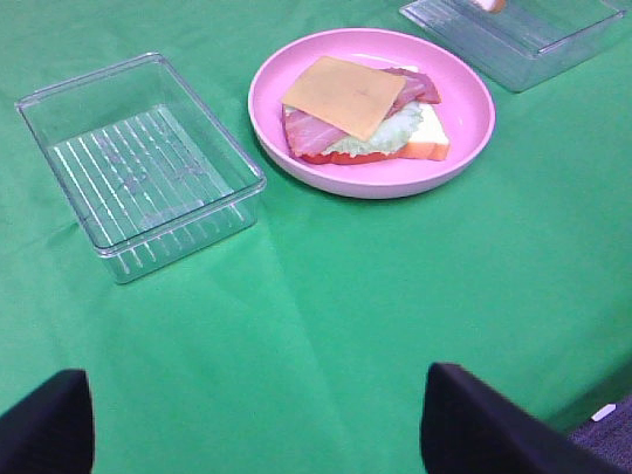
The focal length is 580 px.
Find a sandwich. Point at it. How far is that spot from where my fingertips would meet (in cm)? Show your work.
Where the fingertips would meet: pixel (255, 407), depth: about 12.1 cm
Sandwich: pixel (349, 111), depth: about 49.1 cm
Forward = object depth - fingertip depth = 49.1 - 12.1 = 37.0 cm
Right of the fingertips: about 8.0 cm
Down from the fingertips: about -15.4 cm
Straight-line distance = sqrt(forward^2 + right^2 + down^2) = sqrt(37.0^2 + 8.0^2 + (-15.4)^2) = 40.9 cm
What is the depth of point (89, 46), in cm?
61.3
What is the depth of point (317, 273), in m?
0.430
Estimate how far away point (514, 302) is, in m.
0.413
